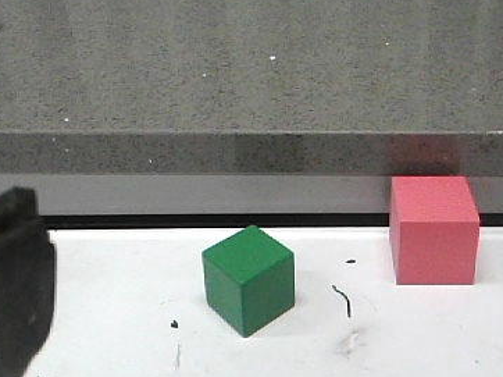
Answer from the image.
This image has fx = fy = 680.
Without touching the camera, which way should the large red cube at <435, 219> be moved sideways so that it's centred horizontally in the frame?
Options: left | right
left
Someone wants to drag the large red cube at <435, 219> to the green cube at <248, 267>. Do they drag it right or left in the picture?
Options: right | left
left
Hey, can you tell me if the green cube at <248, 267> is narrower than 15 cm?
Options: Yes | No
Yes
